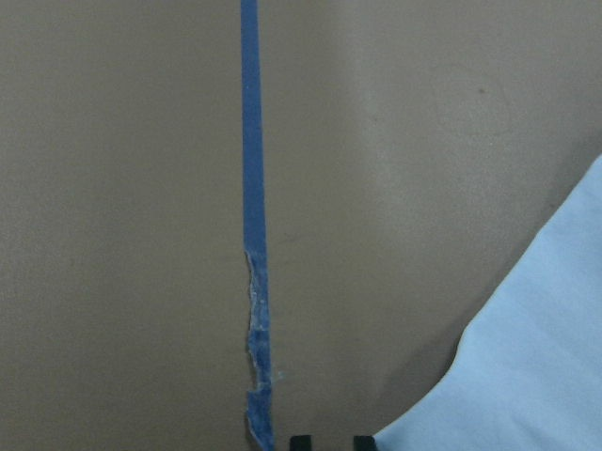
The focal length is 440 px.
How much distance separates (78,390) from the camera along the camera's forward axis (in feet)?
0.554

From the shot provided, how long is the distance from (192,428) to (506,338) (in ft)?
0.416

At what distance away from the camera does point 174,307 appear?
7.18 inches

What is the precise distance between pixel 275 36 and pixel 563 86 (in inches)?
6.28

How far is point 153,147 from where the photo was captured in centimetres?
21.8

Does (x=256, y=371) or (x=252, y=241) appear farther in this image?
(x=252, y=241)

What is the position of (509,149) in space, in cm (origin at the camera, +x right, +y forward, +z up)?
(10.2, 21.5, 3.8)

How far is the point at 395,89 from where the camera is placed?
0.761ft

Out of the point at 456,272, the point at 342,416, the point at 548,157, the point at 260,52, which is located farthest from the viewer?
the point at 260,52

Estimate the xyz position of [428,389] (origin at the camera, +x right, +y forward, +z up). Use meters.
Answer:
(0.049, 0.168, -0.062)

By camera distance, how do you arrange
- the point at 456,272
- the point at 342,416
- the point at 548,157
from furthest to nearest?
the point at 548,157 > the point at 456,272 > the point at 342,416

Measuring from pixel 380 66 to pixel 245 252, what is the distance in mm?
129

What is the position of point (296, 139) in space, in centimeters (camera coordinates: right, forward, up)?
(-0.2, 21.9, 4.4)

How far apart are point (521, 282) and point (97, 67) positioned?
241 millimetres

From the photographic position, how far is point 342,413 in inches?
6.46

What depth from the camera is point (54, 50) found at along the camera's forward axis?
0.813ft

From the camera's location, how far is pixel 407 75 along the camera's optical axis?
0.236m

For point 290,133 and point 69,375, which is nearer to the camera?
point 69,375

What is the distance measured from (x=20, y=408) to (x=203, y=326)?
7.5cm

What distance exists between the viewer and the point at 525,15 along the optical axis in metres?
0.256

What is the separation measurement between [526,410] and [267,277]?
0.112 metres

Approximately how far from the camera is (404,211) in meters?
0.201

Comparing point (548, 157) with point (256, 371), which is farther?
point (548, 157)
